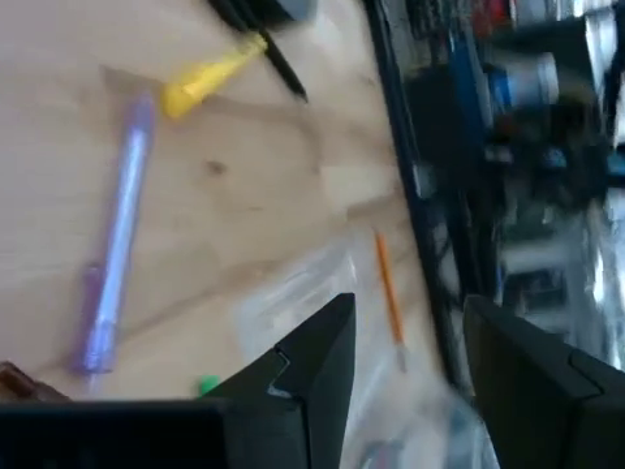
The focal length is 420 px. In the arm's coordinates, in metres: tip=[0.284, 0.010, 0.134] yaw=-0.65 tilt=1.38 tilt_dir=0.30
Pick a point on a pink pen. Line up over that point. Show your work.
Pink pen: pixel (116, 241)
Spot straight below the gripper: (32, 360)
Error right in the image: about 0.009 m
Error up in the image: about 0.054 m
Image right, in the arm's axes = (cos(yaw), sin(yaw)) = (cos(-0.65), sin(-0.65)) = (0.796, -0.605)
Image up, in the arm's axes = (-sin(yaw), cos(yaw)) = (0.605, 0.796)
Move = error right * image right + error up * image up = 0.009 * (0.796, -0.605) + 0.054 * (0.605, 0.796) = (0.040, 0.038) m
New position = tip + move = (0.284, 0.010) + (0.040, 0.038) = (0.324, 0.048) m
Length of the move = sqrt(0.040^2 + 0.038^2) = 0.055 m
Lined up already (within 0.02 m)? 0.055 >= 0.02, so no
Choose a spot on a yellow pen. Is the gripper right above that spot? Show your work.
Yellow pen: pixel (212, 76)
Spot straight below the gripper: (32, 360)
Error right in the image: about 0.019 m
Error up in the image: about 0.177 m
Image right, in the arm's axes = (cos(yaw), sin(yaw)) = (cos(-0.65), sin(-0.65)) = (0.796, -0.605)
Image up, in the arm's axes = (-sin(yaw), cos(yaw)) = (0.605, 0.796)
Move = error right * image right + error up * image up = 0.019 * (0.796, -0.605) + 0.177 * (0.605, 0.796) = (0.122, 0.129) m
New position = tip + move = (0.284, 0.010) + (0.122, 0.129) = (0.406, 0.139) m
Length of the move = sqrt(0.122^2 + 0.129^2) = 0.178 m
Lined up (within 0.02 m)? 0.178 >= 0.02, so no
